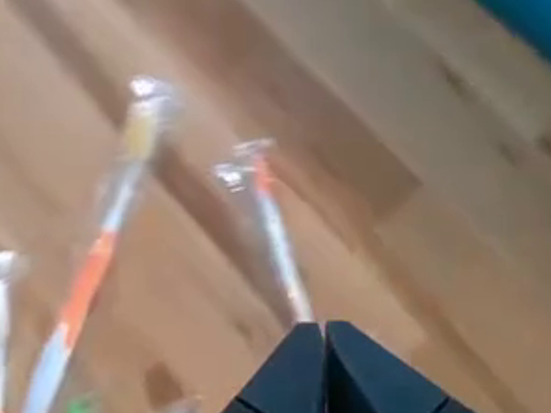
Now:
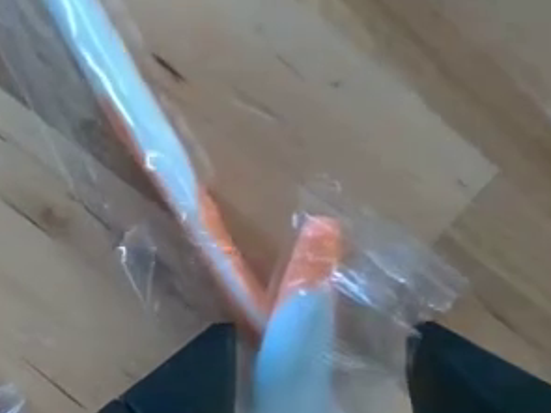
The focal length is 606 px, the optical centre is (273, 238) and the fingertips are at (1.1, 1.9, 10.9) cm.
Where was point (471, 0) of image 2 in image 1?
[420, 268]
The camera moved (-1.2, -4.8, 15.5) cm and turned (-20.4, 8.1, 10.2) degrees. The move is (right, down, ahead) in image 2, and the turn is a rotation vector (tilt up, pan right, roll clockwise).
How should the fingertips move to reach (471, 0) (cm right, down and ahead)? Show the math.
Same point in image 1: (420, 268)
Lens distortion: small
With the camera's turn undone = (420, 268) rotated by (20.4, -8.1, -10.2) degrees = (320, 29)
Disparity in x = 320 - 471 = -151 px
Pixels from centre = 320 - 273 = 47 px
Depth = (focal length * move right - pixels from centre * move ahead) / disparity = (606 * (-1.2) - 47 * 15.5) / (-151) = (-727.2 - 728.5) / (-151) = -1455.7 / (-151) = 9.6 cm
Right of the camera = (x - centre x) * depth / focal length = (471 - 273) * 9.6 / 606 = 3.1 cm
Down from the camera = (y - centre y) * depth / focal length = (0 - 238) * 9.6 / 606 = -3.8 cm
From the fingertips = (right, down, depth) - fingertips = (3.1, -3.8, 9.6) - (1.1, 1.9, 10.9) = (2.0, -5.7, -1.3) cm
Between the fingers? no
